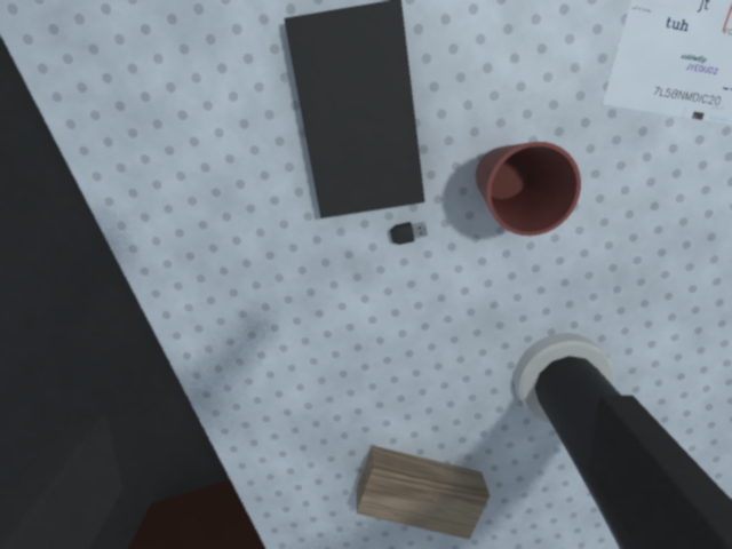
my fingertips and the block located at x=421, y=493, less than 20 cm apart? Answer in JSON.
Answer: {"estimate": false}
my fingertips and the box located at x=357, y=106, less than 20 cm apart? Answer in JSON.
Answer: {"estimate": false}
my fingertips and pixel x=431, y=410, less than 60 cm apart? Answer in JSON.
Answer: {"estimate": true}
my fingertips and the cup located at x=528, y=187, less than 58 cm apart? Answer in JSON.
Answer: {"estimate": true}
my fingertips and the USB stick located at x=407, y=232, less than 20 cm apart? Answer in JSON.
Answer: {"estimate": false}
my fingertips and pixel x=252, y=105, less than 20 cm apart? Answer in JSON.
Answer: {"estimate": false}
